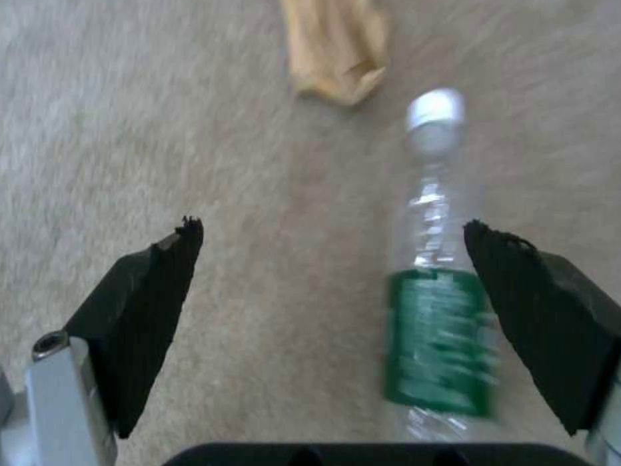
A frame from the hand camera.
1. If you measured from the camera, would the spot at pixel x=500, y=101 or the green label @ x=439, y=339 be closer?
green label @ x=439, y=339
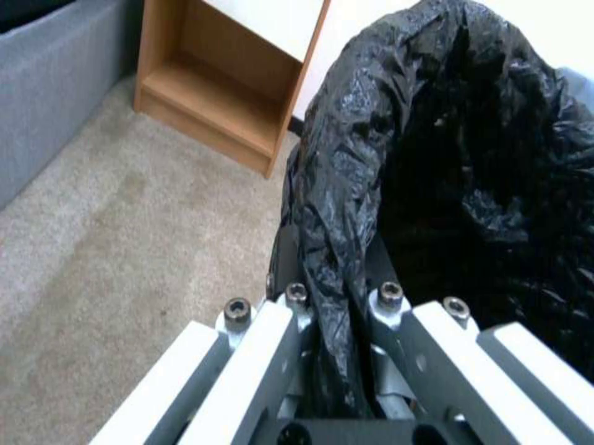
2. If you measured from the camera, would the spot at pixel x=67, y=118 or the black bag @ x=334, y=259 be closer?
black bag @ x=334, y=259
